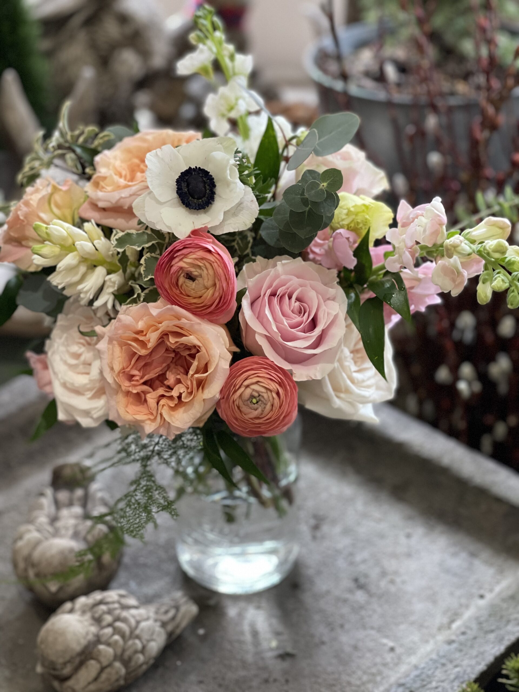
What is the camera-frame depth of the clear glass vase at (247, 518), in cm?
87.6
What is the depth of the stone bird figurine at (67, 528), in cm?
87.7
